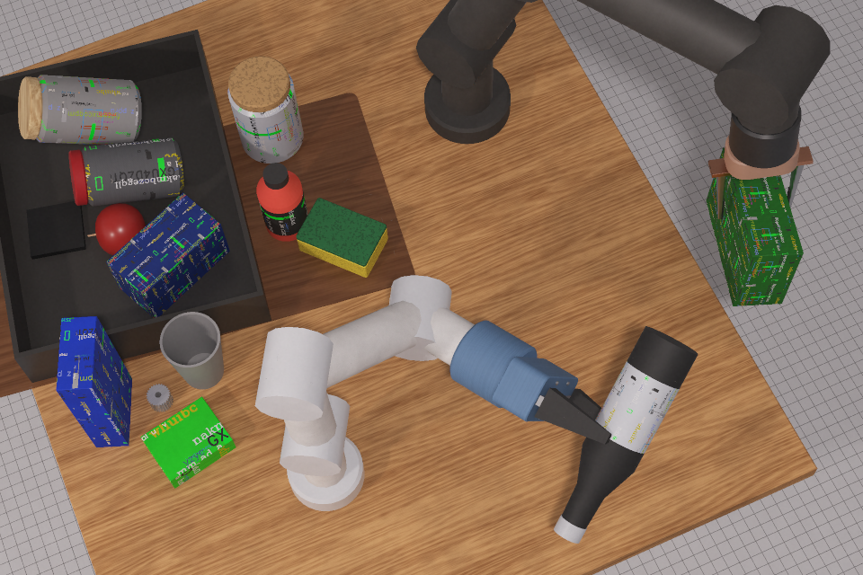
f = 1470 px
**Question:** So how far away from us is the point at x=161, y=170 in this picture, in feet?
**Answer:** Roughly 6.0 feet.

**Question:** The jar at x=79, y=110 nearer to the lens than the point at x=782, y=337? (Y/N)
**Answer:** Y.

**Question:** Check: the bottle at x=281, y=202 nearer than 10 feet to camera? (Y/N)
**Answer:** Y.

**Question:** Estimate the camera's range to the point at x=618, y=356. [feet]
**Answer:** Roughly 5.9 feet.

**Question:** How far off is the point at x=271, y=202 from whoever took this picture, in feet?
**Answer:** Roughly 5.9 feet.

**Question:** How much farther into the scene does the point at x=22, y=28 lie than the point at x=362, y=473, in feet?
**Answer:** Roughly 3.9 feet.

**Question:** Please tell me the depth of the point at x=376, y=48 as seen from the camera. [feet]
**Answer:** Roughly 6.5 feet.

